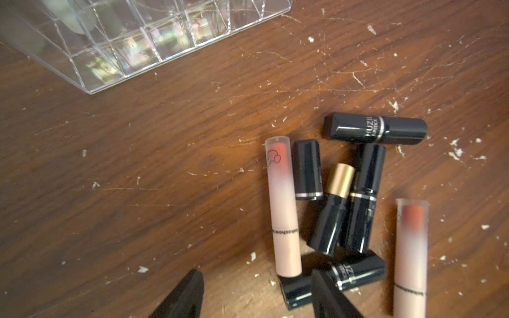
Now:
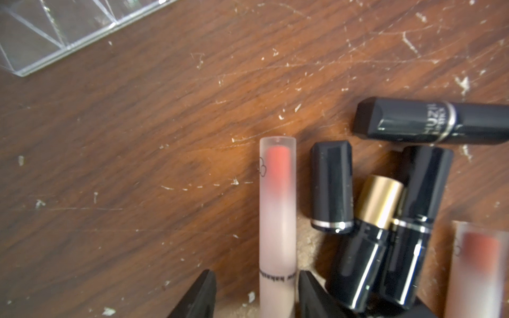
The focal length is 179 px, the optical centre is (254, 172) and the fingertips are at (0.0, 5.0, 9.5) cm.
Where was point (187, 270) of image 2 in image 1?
[205, 236]
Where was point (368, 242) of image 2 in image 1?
[335, 207]
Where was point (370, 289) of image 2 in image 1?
[338, 241]
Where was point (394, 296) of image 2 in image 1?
[355, 247]
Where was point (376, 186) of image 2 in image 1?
[338, 170]
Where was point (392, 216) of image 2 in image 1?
[349, 190]
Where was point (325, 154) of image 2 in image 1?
[302, 148]
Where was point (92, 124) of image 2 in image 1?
[139, 128]
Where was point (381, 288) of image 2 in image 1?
[345, 242]
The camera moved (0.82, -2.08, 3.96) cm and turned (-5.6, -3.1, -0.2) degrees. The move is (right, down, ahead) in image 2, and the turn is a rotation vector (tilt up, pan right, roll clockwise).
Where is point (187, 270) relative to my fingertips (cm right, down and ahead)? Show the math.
In image 1: (205, 236)
Lens distortion: small
Corrected for the turn = (205, 236) rotated by (5.6, 3.1, 0.2) degrees = (216, 216)
Disparity in y = 216 - 270 = -54 px
Pixels from centre = 216 - 172 = 44 px
Depth = (focal length * move down - pixels from centre * move ahead) / disparity = (179 * (-2.08) - 44 * 3.96) / (-54) = (-372.32 - 174.24) / (-54) = -546.56 / (-54) = 10.1 cm
Right of the camera ≈ -3.8 cm
Down from the camera ≈ 5.2 cm
From the fingertips = (right, down, depth) - fingertips = (-3.8, 5.2, 10.1) - (0.0, 5.0, 9.5) = (-3.8, 0.2, 0.6) cm
If I closed now, would that point be between the fingertips? maybe
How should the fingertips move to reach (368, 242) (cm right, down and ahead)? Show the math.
In image 1: (335, 207)
Lens distortion: small
Corrected for the turn = (335, 207) rotated by (5.6, 3.1, 0.2) degrees = (346, 190)
Disparity in y = 190 - 242 = -52 px
Pixels from centre = 190 - 172 = 18 px
Depth = (focal length * move down - pixels from centre * move ahead) / disparity = (179 * (-2.08) - 18 * 3.96) / (-52) = (-372.32 - 71.28) / (-52) = -443.6 / (-52) = 8.5 cm
Right of the camera ≈ 5.4 cm
Down from the camera ≈ 3.1 cm
From the fingertips = (right, down, depth) - fingertips = (5.4, 3.1, 8.5) - (0.0, 5.0, 9.5) = (5.4, -1.9, -1.0) cm
If I closed now, would that point be between the fingertips? no
